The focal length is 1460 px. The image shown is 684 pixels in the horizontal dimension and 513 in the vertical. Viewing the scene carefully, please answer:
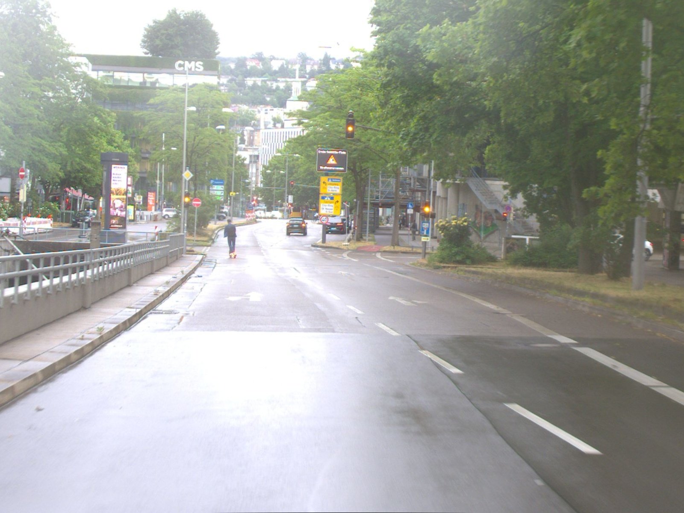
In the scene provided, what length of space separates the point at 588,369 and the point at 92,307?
10.3 metres

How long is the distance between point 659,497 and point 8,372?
7.40 meters

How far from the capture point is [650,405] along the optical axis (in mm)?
13353

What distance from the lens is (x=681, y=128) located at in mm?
38095

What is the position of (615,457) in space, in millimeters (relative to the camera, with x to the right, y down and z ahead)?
(1914, 1398, 10271)

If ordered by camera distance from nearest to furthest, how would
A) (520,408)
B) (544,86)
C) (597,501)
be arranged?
(597,501)
(520,408)
(544,86)

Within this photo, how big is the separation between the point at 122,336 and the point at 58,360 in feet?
15.2

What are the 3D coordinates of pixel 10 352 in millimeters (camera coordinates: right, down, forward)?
(-3658, 1054, 16147)

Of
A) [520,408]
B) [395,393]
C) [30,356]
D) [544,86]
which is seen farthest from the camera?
[544,86]

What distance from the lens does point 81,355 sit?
639 inches

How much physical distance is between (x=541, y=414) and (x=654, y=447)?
1.99 metres

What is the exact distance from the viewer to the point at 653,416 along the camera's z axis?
12724mm

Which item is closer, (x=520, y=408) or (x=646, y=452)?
(x=646, y=452)

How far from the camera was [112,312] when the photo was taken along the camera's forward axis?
23873mm

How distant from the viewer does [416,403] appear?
1347cm

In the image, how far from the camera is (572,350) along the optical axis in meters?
19.9

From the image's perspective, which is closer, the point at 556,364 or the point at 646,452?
the point at 646,452

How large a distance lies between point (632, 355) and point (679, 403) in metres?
5.38

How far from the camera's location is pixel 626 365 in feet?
58.0

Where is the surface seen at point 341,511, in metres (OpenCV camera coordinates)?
(0.00, 1.40, 8.10)

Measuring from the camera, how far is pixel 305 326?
2390cm

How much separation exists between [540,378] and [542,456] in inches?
225

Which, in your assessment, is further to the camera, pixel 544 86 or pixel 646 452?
pixel 544 86
